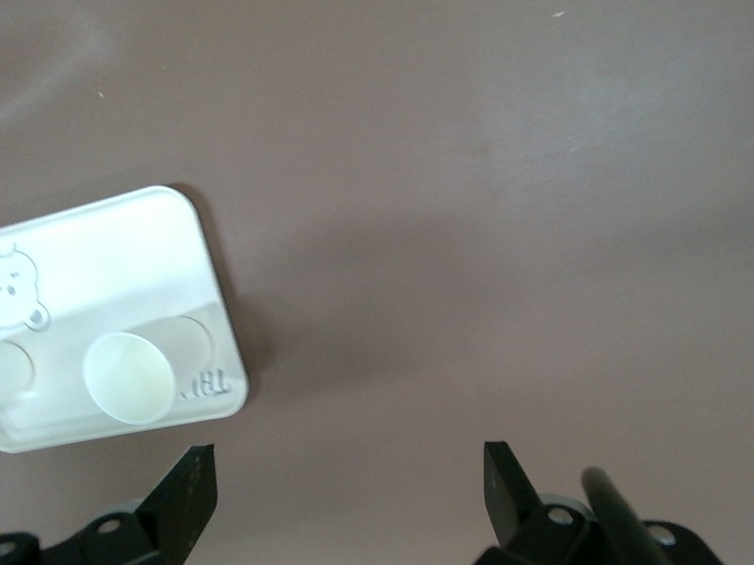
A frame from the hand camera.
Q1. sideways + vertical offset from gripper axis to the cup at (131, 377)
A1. The sideways and vertical offset from the gripper's axis to the cup at (131, 377) is 0.184 m to the left and 0.036 m down.

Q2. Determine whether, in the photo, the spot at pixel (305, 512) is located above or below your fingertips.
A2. In the photo, the spot at pixel (305, 512) is below the fingertips.

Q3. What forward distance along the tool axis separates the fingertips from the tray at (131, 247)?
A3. The gripper's remaining advance to be level with the tray at (131, 247) is 0.260 m.

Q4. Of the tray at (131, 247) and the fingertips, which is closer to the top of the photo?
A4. The tray at (131, 247) is nearer the top of the photo than the fingertips.

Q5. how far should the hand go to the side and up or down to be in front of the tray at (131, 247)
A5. Depth aside, aligning with the tray at (131, 247) needs a move of 0.213 m to the left and 0.064 m up.

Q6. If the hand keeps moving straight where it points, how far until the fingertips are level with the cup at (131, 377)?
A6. Depth-wise, along the approach, the cup at (131, 377) lies in front of the fingers by 0.193 m.

